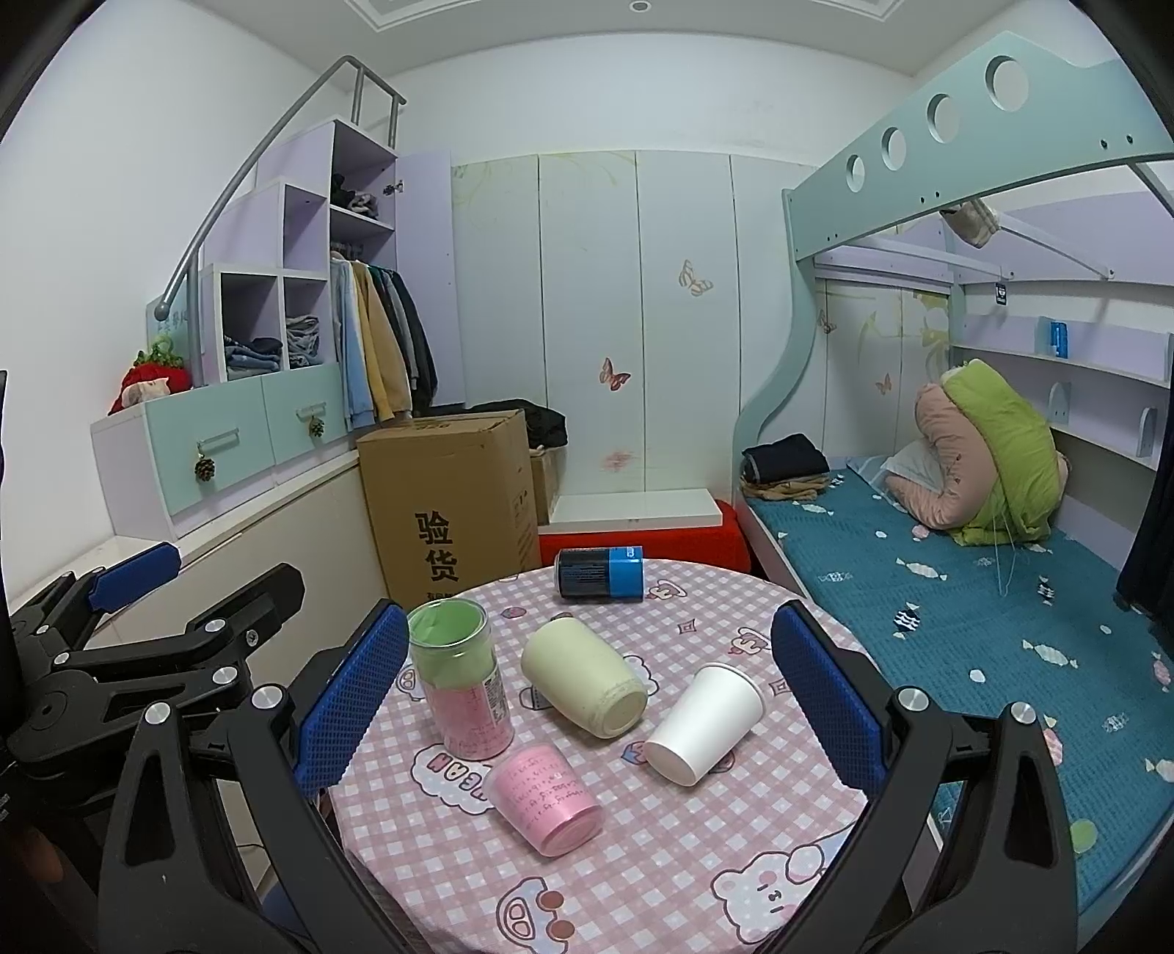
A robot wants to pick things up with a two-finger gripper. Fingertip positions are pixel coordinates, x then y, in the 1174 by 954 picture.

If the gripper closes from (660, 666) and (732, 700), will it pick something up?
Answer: No

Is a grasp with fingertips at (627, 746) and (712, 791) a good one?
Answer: No

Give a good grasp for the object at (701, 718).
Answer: [[663, 710], [744, 746]]

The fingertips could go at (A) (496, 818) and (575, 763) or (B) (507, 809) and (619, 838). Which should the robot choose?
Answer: A

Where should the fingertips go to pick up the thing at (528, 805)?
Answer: [[496, 829], [593, 780]]

